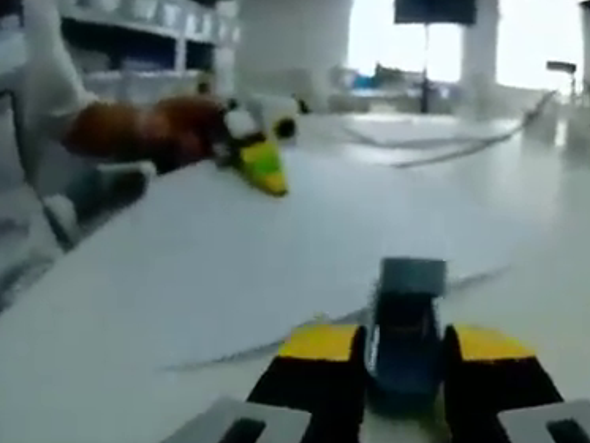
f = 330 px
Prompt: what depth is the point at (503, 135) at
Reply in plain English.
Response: In camera coordinates, the point at (503, 135) has a depth of 0.592 m.

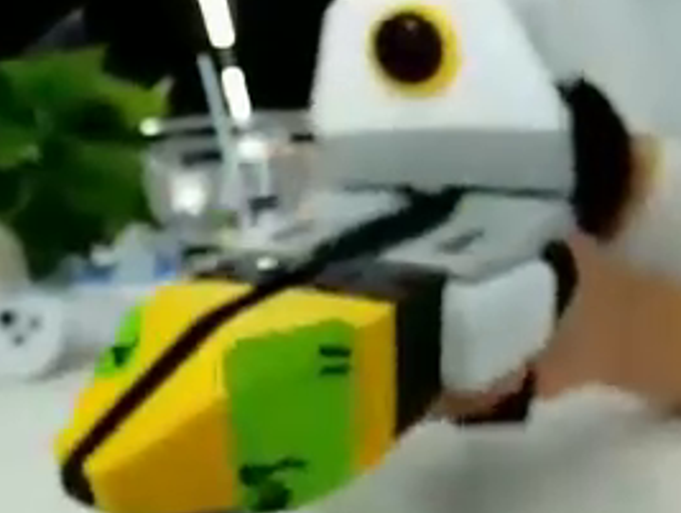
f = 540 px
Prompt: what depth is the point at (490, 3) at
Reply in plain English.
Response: In camera coordinates, the point at (490, 3) has a depth of 0.140 m.

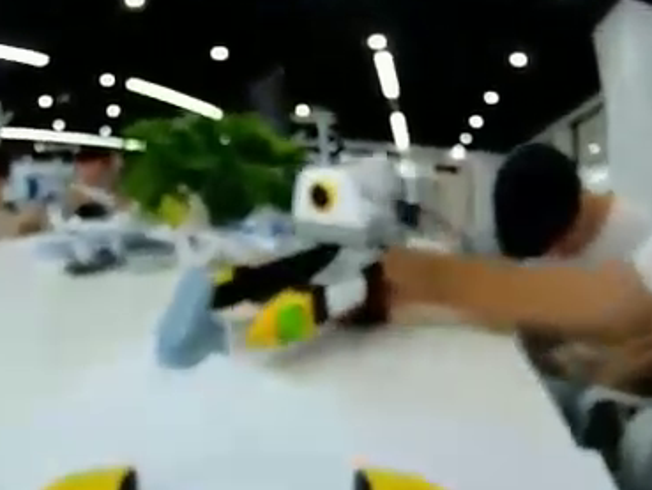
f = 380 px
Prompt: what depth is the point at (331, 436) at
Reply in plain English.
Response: In camera coordinates, the point at (331, 436) has a depth of 0.164 m.

